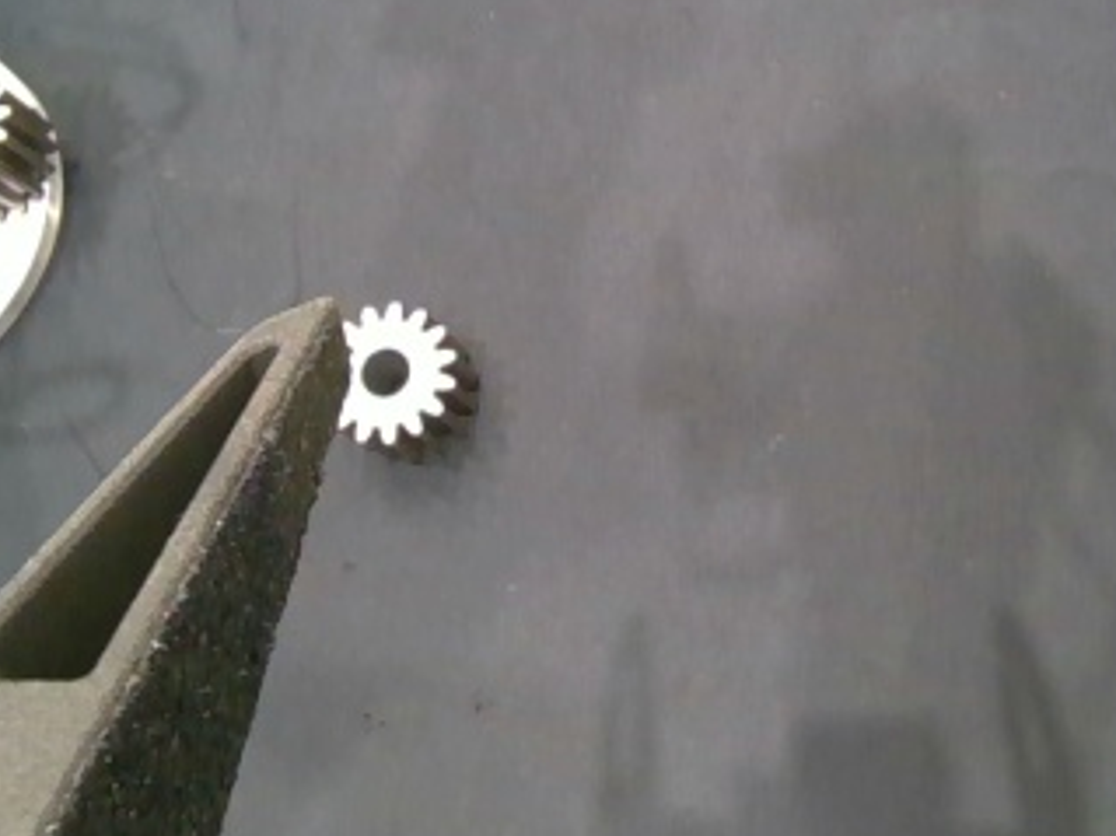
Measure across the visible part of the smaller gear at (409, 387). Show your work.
Real size ≈ 4.3 cm
Endpoints: (407, 456), (412, 309)
Size in pixels = √((412 - 407)² + (456 - 309)²) = 147 px
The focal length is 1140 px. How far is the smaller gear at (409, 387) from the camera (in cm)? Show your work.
Distance = focal length × real size / size in pixels = 1140 × 4.3 / 147 = 33.3 cm
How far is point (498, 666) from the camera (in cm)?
32.8
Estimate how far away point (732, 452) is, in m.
0.337
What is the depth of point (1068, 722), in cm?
30.8
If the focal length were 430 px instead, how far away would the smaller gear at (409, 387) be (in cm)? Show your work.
Distance = focal length × real size / size in pixels = 430 × 4.3 / 147 = 12.6 cm
